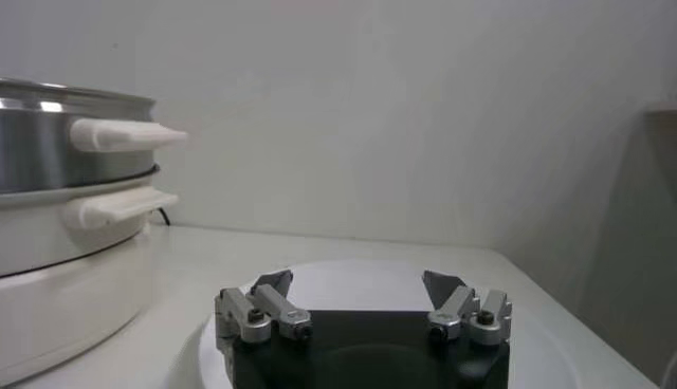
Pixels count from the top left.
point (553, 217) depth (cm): 63
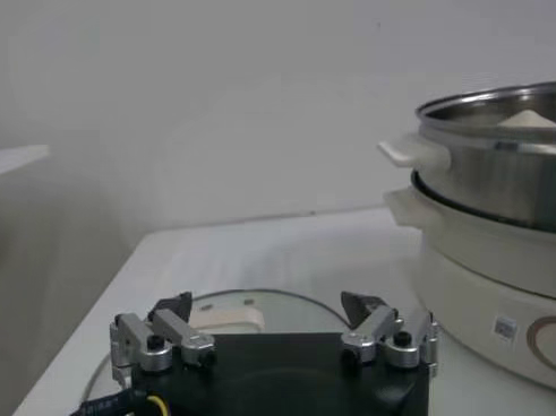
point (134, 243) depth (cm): 75
